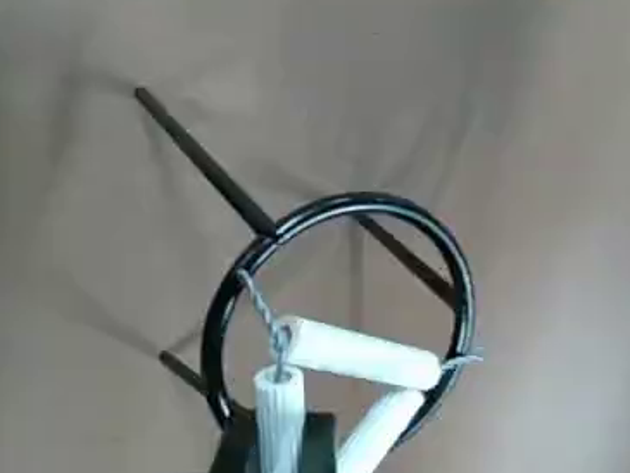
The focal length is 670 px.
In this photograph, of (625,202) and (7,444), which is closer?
(7,444)

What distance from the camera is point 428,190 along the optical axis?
13.18 inches

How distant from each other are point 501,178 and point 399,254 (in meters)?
0.069

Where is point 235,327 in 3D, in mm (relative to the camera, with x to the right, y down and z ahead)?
(-37, 42, 312)

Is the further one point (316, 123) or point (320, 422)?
point (316, 123)

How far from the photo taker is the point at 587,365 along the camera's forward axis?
422mm

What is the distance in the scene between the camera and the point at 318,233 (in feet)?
1.036

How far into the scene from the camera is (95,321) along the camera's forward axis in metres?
0.284

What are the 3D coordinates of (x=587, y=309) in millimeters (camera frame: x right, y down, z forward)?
(167, 45, 408)

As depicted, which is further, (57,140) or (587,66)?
(587,66)

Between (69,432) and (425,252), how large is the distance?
0.619ft

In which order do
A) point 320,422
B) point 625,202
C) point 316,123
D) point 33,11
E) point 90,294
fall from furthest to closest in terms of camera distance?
point 625,202 → point 316,123 → point 90,294 → point 33,11 → point 320,422

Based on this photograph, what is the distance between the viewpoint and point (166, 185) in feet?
0.917

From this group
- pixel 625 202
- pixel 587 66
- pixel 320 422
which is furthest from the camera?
pixel 625 202

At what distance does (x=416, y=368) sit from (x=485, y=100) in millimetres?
200

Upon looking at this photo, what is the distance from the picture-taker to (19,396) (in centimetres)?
27.9

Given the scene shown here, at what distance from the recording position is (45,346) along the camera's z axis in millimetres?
278

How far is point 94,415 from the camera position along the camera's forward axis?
0.295 meters

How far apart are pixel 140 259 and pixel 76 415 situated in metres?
0.075

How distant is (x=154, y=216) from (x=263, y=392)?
157 mm

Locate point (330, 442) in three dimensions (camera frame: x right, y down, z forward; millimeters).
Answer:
(3, 43, 139)

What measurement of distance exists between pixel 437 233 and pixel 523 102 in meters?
0.158

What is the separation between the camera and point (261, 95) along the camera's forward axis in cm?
28.6
